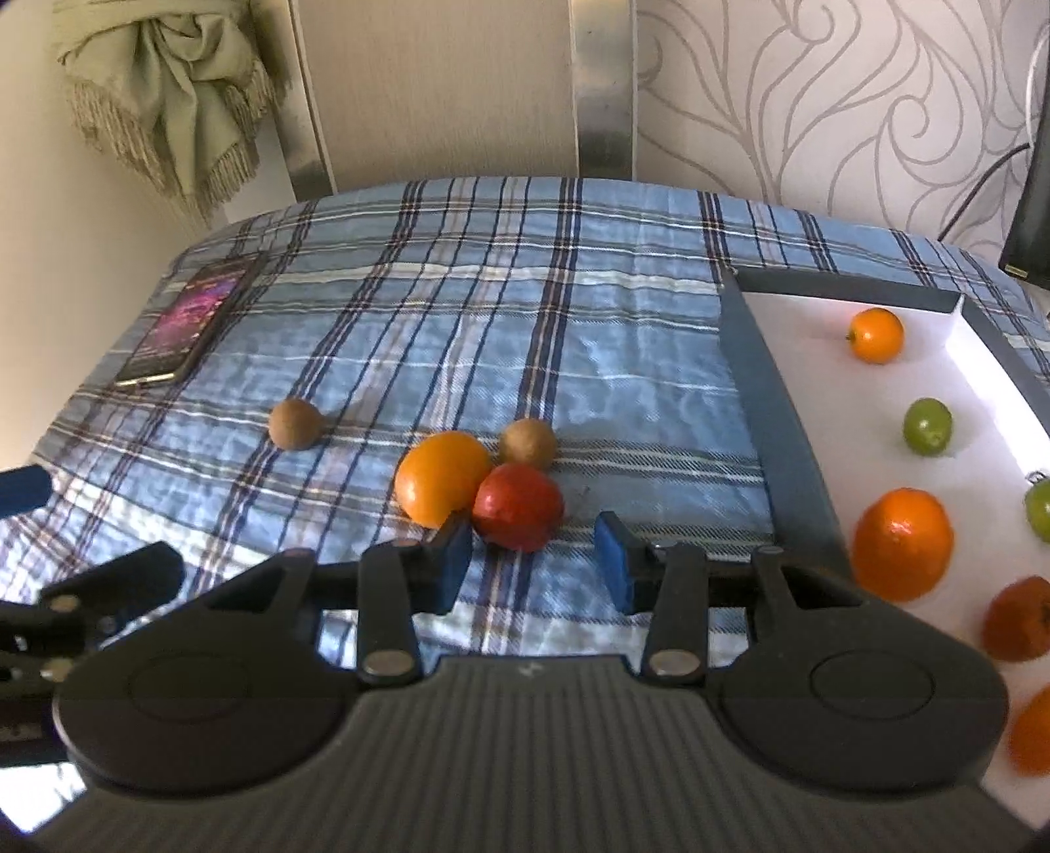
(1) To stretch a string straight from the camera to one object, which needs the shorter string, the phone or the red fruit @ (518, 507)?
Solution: The red fruit
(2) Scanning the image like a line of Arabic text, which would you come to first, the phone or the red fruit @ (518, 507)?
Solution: The red fruit
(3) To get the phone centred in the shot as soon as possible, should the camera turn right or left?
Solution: Left
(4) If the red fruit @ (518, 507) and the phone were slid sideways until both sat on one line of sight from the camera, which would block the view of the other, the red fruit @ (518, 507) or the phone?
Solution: The red fruit
